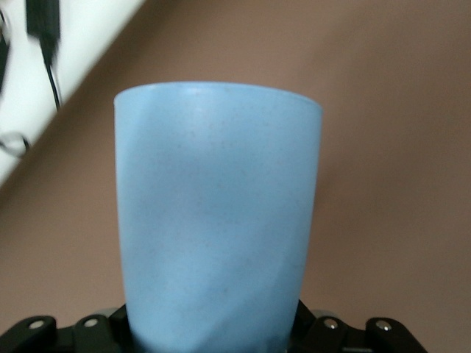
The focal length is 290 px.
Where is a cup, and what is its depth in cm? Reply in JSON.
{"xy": [218, 213], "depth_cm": 8.5}
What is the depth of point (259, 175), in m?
0.086
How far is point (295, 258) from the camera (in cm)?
9.9
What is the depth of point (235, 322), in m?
0.091
